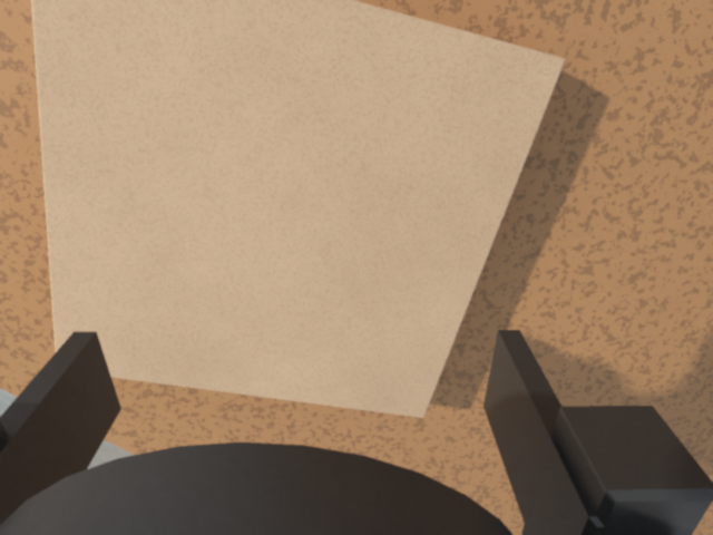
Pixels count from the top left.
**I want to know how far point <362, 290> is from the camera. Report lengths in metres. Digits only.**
0.190

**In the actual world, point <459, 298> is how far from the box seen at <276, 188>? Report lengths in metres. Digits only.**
0.088

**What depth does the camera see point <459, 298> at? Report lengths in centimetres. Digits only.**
19.5

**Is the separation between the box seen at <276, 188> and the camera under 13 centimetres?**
Nope

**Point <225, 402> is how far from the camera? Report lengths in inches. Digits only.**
9.6

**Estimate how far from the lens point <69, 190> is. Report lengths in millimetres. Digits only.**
164

